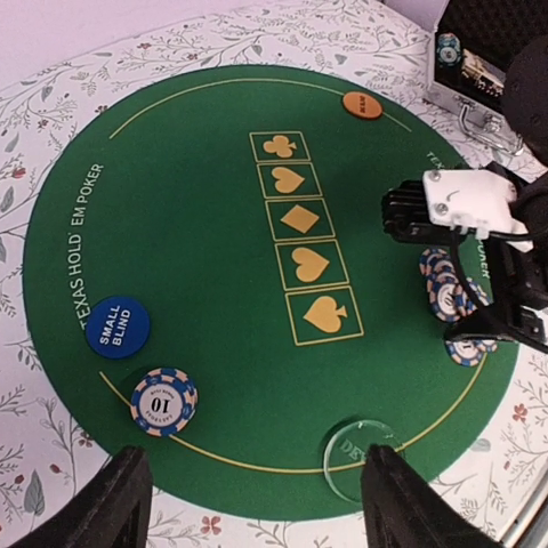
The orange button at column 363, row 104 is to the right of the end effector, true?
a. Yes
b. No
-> a. Yes
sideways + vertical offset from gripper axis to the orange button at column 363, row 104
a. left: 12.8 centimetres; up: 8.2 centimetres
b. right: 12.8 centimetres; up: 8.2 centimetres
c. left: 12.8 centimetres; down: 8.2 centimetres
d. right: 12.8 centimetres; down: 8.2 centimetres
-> b. right: 12.8 centimetres; up: 8.2 centimetres
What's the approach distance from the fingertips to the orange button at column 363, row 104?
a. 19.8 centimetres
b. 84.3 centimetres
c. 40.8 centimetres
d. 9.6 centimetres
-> c. 40.8 centimetres
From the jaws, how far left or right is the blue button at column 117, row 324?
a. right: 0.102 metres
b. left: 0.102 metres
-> b. left: 0.102 metres
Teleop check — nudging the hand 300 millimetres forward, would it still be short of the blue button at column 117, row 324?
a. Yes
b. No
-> b. No
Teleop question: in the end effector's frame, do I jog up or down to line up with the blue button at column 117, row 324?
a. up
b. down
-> b. down
